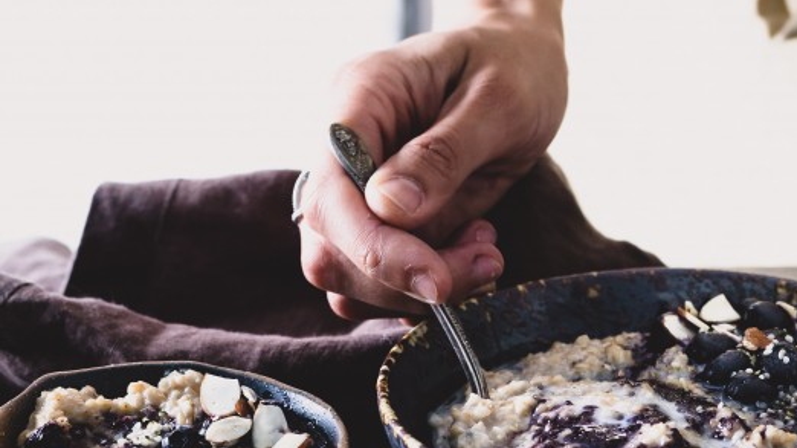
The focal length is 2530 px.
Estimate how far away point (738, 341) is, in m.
0.91
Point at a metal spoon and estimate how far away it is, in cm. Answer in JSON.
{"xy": [440, 311], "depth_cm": 92.0}
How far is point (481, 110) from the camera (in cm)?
99.9
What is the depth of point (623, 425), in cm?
85.3
